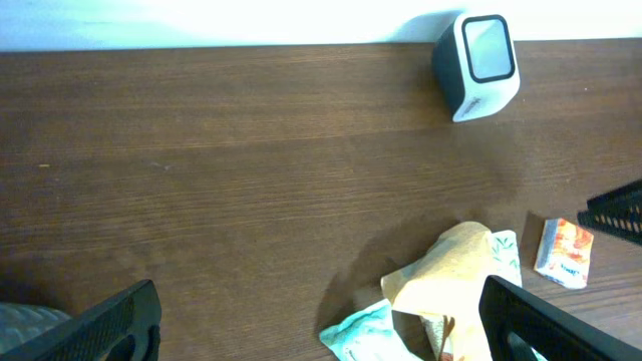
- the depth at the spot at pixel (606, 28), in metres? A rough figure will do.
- Approximately 0.56 m.
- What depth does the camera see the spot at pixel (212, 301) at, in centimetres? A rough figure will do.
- Around 34 cm.
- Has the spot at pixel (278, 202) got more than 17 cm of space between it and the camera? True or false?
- True
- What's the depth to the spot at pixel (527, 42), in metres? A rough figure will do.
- That's 0.55 m.
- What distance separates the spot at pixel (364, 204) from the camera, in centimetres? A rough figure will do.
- Roughly 41 cm from the viewpoint.
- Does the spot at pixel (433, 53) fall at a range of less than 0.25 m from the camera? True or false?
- False
